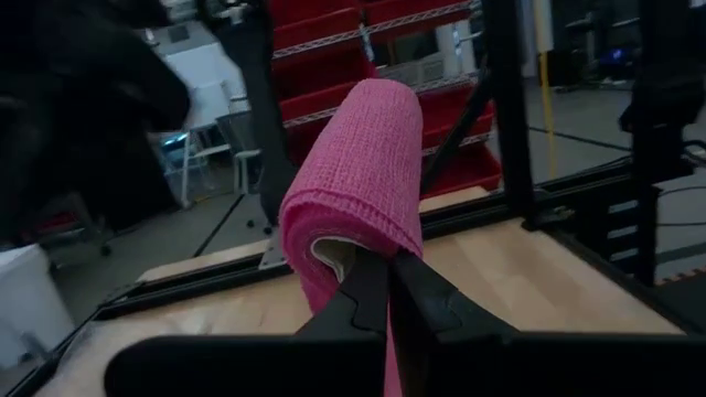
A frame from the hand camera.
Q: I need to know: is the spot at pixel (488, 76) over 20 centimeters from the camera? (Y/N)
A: Y
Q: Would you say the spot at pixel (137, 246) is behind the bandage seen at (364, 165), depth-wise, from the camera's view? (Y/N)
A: Y
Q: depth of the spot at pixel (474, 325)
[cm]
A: I'd say 6.0 centimeters.
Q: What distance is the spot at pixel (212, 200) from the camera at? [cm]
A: That's 477.0 centimeters.
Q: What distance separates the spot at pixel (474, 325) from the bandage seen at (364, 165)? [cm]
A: I get 6.4 centimeters.
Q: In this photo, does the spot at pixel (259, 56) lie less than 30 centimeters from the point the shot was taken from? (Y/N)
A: N
